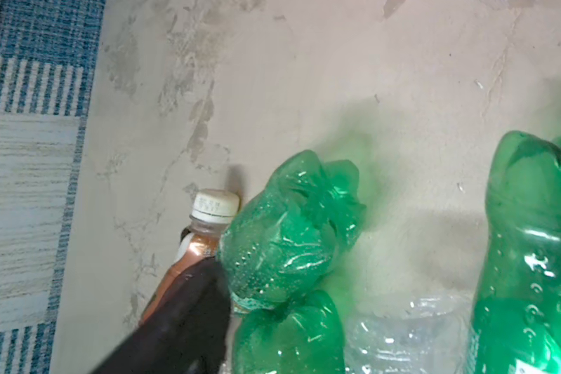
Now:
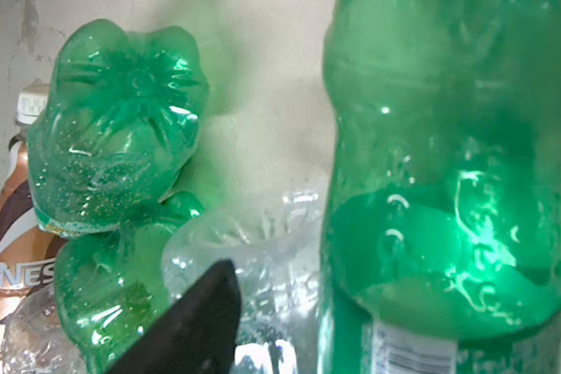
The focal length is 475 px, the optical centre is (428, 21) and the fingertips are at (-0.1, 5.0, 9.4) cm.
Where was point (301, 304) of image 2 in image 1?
[440, 367]
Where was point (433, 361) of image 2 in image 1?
out of view
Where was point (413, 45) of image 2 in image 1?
[546, 199]
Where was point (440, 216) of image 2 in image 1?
[559, 302]
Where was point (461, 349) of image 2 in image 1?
out of view
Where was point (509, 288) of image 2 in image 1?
out of view
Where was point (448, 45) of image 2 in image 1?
out of view
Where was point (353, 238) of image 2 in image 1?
[505, 311]
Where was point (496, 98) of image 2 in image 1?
out of view
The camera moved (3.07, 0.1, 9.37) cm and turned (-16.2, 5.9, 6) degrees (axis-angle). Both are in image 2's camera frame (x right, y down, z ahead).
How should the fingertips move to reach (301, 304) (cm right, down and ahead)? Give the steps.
Same point in image 1: (440, 367)
Lens distortion: small
Without the rotation = (440, 367) rotated by (16.2, -5.9, -6) degrees = (417, 192)
Parallax in x = 417 - 301 = 116 px
Pixels from centre = 417 - 428 = -11 px
Depth = (focal length * move right - pixels from centre * move ahead) / parallax = (475 * 3.07 - (-11) * 9.37) / 116 = (1458.25 - (-103.07)) / 116 = 1561.32 / 116 = 13.5 cm
Right of the camera ~ -3.6 cm
Down from the camera ~ 7.6 cm
Offset = (right, down, depth) - fingertips = (-3.6, 7.6, 13.5) - (-0.1, 5.0, 9.4) = (-3.5, 2.6, 4.1) cm
Between the fingers? no
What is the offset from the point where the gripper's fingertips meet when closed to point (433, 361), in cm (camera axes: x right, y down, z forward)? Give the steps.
Same point in image 1: out of view, so can't triangulate
Depth ~ 8.9 cm
Right of the camera ~ 0.1 cm
Down from the camera ~ 6.0 cm
Offset = (right, down, depth) - fingertips = (0.1, 6.0, 8.9) - (-0.1, 5.0, 9.4) = (0.2, 1.0, -0.5) cm
Between the fingers? yes
